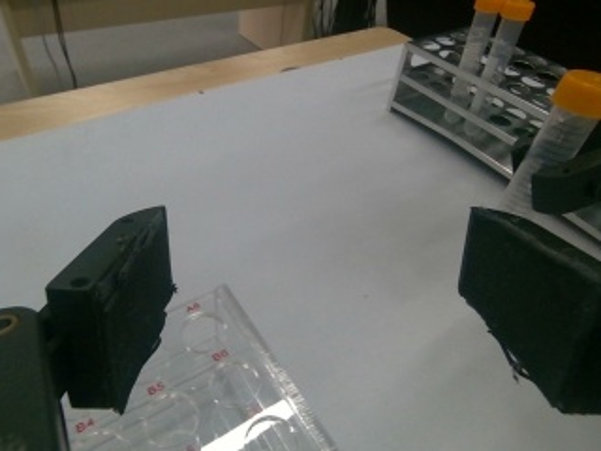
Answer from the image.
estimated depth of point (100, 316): 6.3 centimeters
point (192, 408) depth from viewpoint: 13.8 centimeters
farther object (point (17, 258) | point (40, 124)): point (40, 124)
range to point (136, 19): 137.3 centimeters
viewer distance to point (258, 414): 13.9 centimeters
